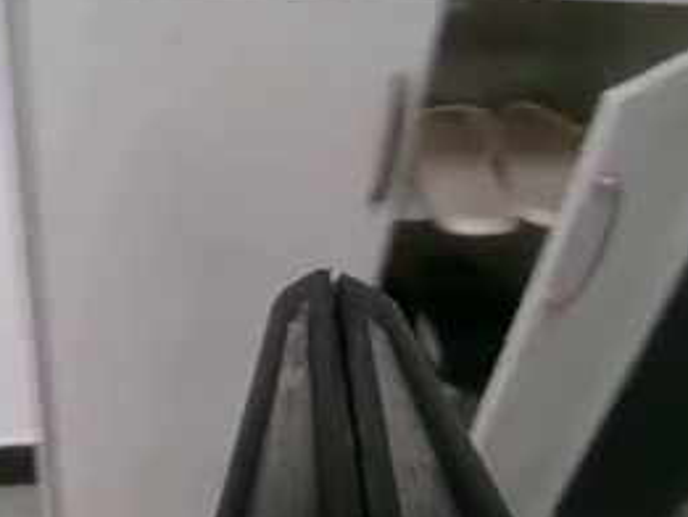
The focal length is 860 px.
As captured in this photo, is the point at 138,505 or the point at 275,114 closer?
the point at 275,114

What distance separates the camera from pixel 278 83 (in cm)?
53.0

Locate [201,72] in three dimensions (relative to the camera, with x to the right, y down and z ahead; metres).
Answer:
(-0.084, -0.108, 0.508)

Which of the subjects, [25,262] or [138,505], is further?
[138,505]

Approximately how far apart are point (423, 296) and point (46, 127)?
1.772ft

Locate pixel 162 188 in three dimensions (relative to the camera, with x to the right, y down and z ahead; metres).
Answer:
(-0.117, -0.044, 0.547)

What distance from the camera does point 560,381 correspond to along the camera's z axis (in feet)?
2.470

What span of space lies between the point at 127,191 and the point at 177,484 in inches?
12.24

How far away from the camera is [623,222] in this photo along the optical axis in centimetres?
65.7

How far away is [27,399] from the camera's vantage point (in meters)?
1.012

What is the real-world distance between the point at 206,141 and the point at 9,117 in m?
0.119

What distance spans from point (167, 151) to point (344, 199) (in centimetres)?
12.9

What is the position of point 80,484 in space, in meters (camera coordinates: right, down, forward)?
(-0.223, 0.189, 0.695)

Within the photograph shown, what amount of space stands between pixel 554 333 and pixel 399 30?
291 millimetres

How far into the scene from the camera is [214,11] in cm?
49.0

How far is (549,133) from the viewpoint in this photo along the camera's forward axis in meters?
0.797

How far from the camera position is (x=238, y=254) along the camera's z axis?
23.55 inches

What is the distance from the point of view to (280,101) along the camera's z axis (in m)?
0.537

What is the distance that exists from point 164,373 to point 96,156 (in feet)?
0.647

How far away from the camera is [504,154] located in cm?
77.7
